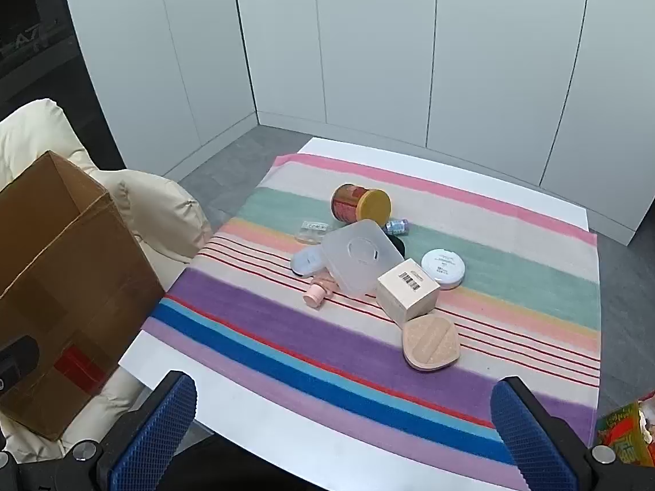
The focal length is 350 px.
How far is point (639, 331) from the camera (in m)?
0.826
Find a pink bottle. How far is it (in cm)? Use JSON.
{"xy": [318, 294], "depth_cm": 40.7}
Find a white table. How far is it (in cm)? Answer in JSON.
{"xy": [340, 465], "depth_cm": 30.2}
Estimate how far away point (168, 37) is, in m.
1.010
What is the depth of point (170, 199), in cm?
48.6
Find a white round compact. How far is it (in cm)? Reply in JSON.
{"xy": [444, 264], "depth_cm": 43.0}
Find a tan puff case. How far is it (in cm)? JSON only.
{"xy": [430, 342], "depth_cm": 36.1}
